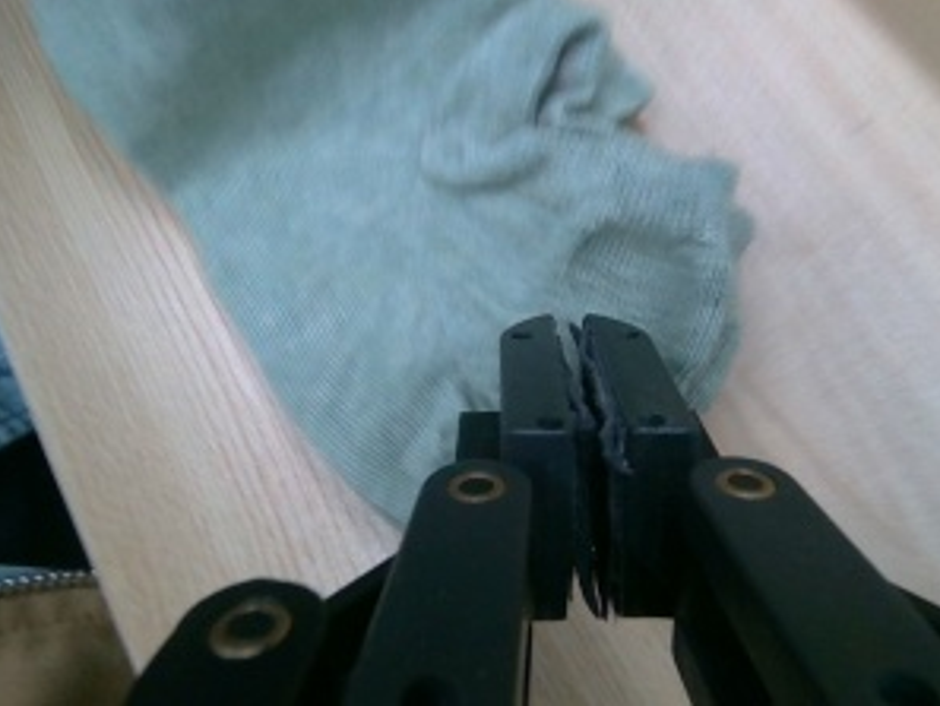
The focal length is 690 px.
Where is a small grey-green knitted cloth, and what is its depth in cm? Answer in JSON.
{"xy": [368, 102], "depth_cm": 11.9}
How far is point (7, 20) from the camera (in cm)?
15.2
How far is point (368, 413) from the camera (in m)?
0.104
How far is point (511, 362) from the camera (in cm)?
8.0
